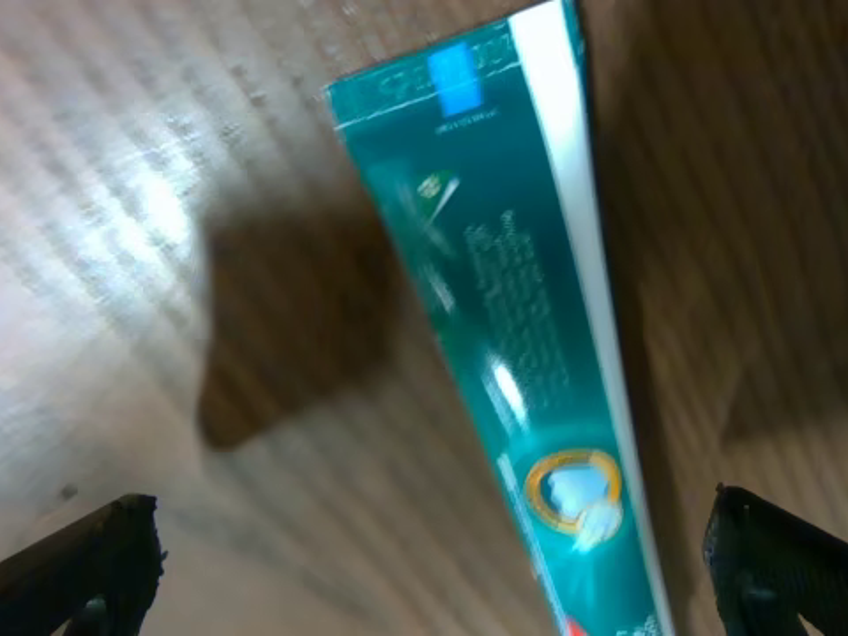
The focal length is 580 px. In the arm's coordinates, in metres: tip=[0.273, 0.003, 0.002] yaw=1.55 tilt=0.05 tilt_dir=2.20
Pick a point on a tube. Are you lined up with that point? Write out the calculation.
Tube: at (461, 115)
Spot straight below the gripper: (412, 460)
Offset right in the picture ≈ 0.006 m
Offset up in the picture ≈ 0.064 m
Picture right, in the arm's axes = (cos(yaw), sin(yaw)) = (cos(1.55), sin(1.55)) = (0.021, 1.000)
Picture up, in the arm's axes = (-sin(yaw), cos(yaw)) = (-1.000, 0.021)
Move = offset right × picture right + offset up × picture up = 0.006 × (0.021, 1.000) + 0.064 × (-1.000, 0.021) = (-0.064, 0.007) m
Goal = tip + move = (0.273, 0.003) + (-0.064, 0.007) = (0.209, 0.010) m
Distance to move = √((-0.064)² + 0.007²) = 0.064 m
Lined up (within 0.02 m)? 0.064 ≥ 0.02, so no
